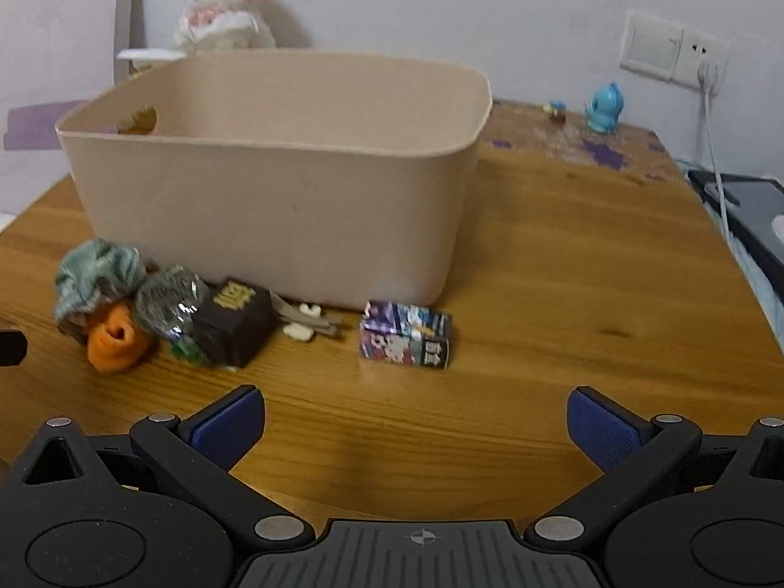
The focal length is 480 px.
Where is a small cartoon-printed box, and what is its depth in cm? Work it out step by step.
Location: (405, 334)
Edges: (359, 327), (450, 341)
Apparent size = sqrt((450 - 359)**2 + (341 - 327)**2) = 92 px
Physical size ~ 5.1 cm
Distance from the camera = focal length * physical size / apparent size = 480 * 5.1 / 92 = 26.6 cm
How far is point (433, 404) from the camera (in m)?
0.252
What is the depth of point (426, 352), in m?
0.263
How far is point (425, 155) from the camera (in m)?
0.216
